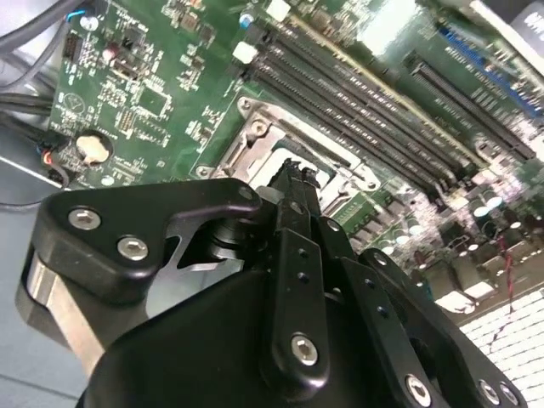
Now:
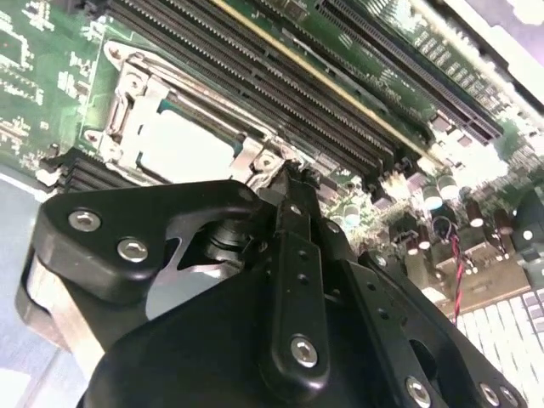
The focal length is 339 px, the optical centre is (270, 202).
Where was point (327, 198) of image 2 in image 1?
[395, 213]
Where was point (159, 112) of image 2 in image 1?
[273, 150]
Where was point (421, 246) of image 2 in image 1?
[470, 248]
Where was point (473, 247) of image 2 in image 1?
[513, 246]
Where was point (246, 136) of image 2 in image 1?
[339, 166]
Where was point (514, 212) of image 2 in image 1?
[539, 217]
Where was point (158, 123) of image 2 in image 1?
[269, 159]
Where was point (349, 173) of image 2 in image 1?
[414, 192]
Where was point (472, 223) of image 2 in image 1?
[512, 226]
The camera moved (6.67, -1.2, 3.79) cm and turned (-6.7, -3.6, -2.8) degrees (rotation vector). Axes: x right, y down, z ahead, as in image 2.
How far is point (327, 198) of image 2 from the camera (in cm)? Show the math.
Same point in image 1: (395, 213)
Lens distortion: small
Corrected for the turn = (395, 213) rotated by (6.7, 3.6, 2.8) degrees = (420, 180)
Shift in x = 420 - 327 = 93 px
Pixels from centre = 420 - 270 = 150 px
Depth = (focal length * move right - pixels from centre * move ahead) / shift = (339 * 6.67 - 150 * 3.79) / 93 = (2261.13 - 568.5) / 93 = 1692.63 / 93 = 18.2 cm
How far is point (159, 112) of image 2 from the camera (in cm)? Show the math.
Same point in image 1: (273, 150)
Lens distortion: small
Corrected for the turn = (273, 150) rotated by (6.7, 3.6, 2.8) degrees = (298, 109)
Shift in x = 298 - 159 = 139 px
Pixels from centre = 298 - 270 = 28 px
Depth = (focal length * move right - pixels from centre * move ahead) / shift = (339 * 6.67 - 28 * 3.79) / 139 = (2261.13 - 106.12) / 139 = 2155.01 / 139 = 15.5 cm
